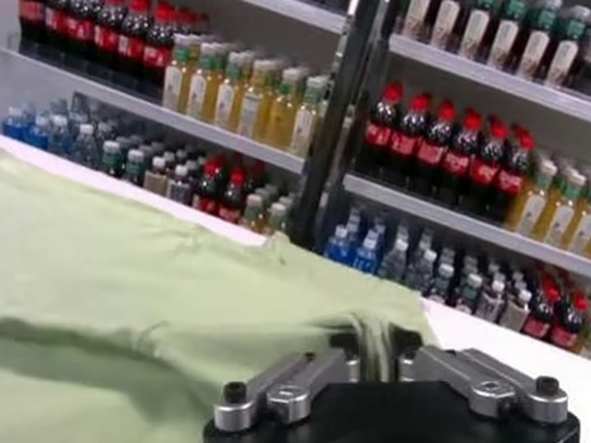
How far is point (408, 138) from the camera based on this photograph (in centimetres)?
118.9

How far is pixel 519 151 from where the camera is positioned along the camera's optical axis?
1.122 m

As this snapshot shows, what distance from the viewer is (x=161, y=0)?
158.2 cm

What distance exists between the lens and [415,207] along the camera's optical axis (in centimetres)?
118.9

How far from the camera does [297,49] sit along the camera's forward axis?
4.866 ft

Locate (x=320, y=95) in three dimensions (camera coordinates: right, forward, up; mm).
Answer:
(68, 1243, 325)

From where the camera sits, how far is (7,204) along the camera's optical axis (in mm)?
463

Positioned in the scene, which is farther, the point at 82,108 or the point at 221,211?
the point at 82,108

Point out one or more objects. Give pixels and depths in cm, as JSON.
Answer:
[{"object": "shirt", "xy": [72, 270], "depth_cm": 38.9}]

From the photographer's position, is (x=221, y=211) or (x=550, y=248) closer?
(x=550, y=248)

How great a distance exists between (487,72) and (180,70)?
2.565 ft

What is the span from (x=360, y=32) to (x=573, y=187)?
63.6 centimetres

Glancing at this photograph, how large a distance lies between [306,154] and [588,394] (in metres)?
0.946

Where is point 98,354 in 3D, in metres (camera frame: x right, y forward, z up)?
(-0.120, 0.310, -0.083)

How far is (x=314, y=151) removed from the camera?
3.759 ft

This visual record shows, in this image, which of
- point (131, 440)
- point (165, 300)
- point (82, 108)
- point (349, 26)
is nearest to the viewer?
point (131, 440)

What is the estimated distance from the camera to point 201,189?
1350 millimetres

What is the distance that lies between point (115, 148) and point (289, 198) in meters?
0.498
